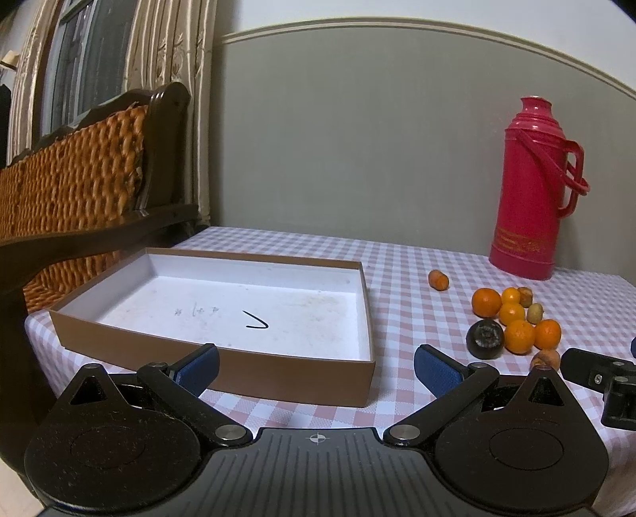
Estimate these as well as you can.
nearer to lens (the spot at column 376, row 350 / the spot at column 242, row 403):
spot at column 242, row 403
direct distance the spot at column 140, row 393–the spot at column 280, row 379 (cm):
13.4
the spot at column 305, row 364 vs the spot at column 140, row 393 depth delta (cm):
11.6
